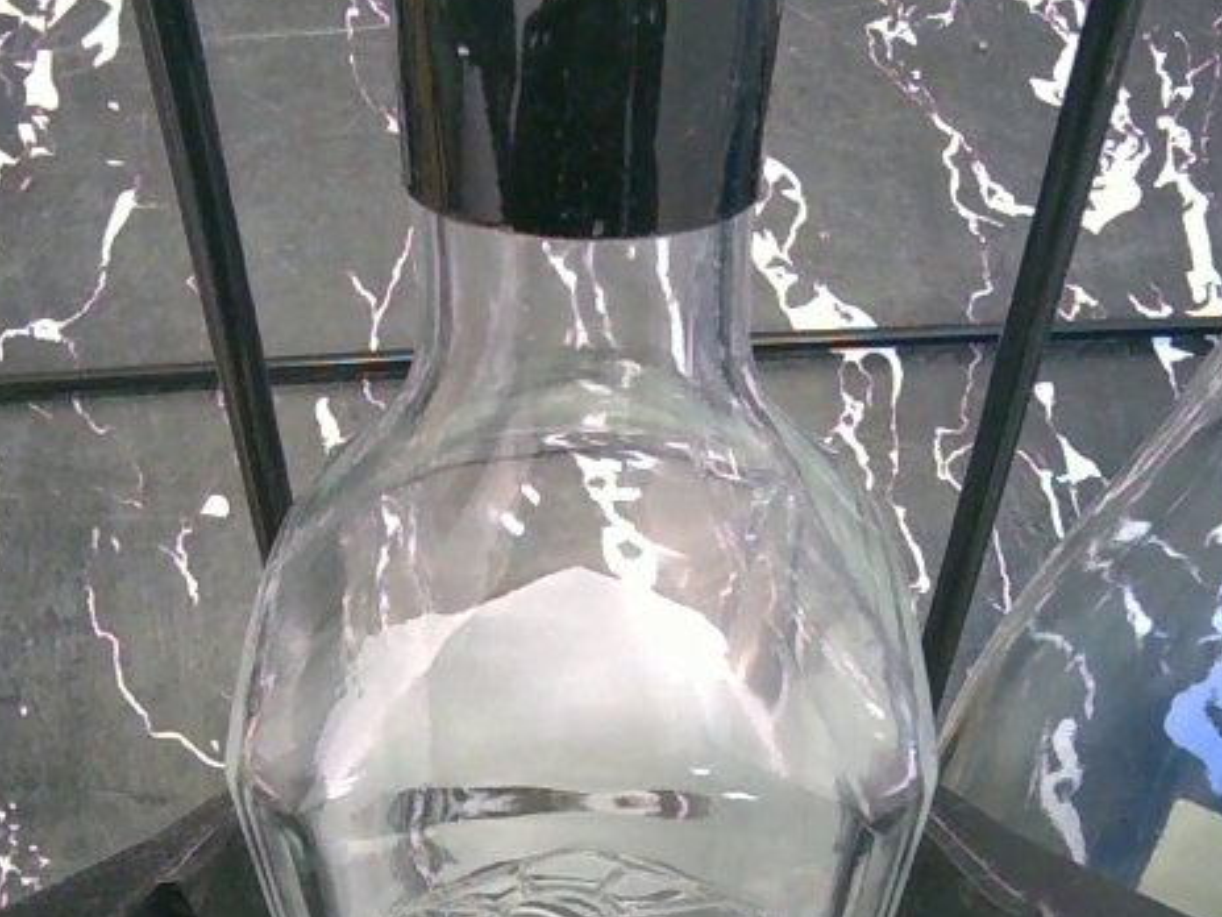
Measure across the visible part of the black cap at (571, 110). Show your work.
Real span ~ 2.7 cm
Edges: (404, 110), (762, 110)
Apparent span = 762 - 404 = 358 px
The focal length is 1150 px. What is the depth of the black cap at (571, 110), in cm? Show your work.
Depth = focal length * real span / apparent span = 1150 * 2.7 / 358 = 8.7 cm
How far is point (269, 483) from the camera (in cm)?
12.6
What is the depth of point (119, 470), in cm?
26.6
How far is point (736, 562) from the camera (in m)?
0.099
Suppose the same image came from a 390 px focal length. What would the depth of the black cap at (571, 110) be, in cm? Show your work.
Depth = focal length * real span / apparent span = 390 * 2.7 / 358 = 2.9 cm
